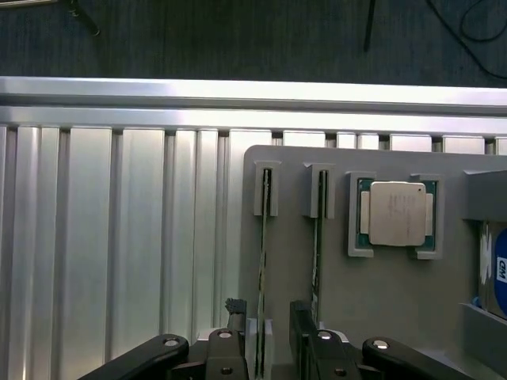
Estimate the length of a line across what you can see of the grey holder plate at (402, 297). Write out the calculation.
Real size ≈ 16.9 cm
Edge pixels: (241, 260), (477, 270)
Size in pixels = √((477 − 241)² + (270 − 260)²) = 236 px
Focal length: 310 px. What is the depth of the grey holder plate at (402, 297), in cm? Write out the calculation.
Distance = focal length × real size / size in pixels = 310 × 16.9 / 236 = 22.2 cm
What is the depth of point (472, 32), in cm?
110.5
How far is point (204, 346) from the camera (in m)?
0.099
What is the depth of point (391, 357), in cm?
8.8
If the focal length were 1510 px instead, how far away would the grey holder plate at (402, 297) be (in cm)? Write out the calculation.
Distance = focal length × real size / size in pixels = 1510 × 16.9 / 236 = 108.1 cm
